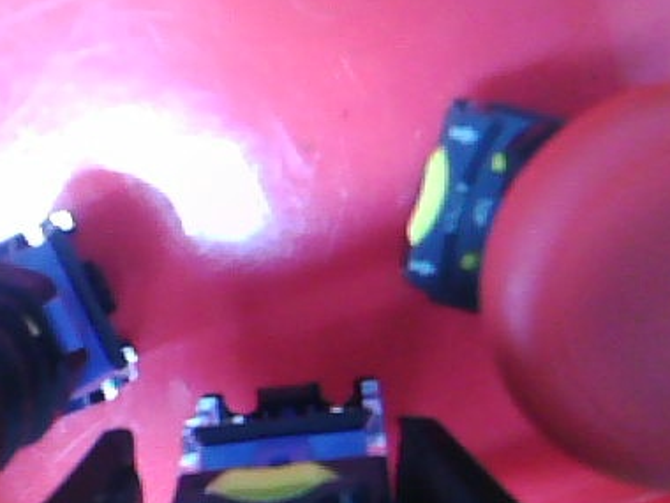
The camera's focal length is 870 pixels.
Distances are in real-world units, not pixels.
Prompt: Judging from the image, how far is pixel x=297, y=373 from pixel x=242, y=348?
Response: That's roughly 1.1 cm.

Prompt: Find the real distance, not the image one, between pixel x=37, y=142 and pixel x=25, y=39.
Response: Straight line: 1.8 cm.

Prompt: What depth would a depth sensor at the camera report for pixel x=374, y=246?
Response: It's roughly 15.8 cm from the lens.

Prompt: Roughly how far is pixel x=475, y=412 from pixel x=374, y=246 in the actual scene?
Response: Straight line: 3.6 cm.

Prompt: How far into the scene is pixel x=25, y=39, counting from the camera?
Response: Roughly 14.9 cm from the viewpoint.

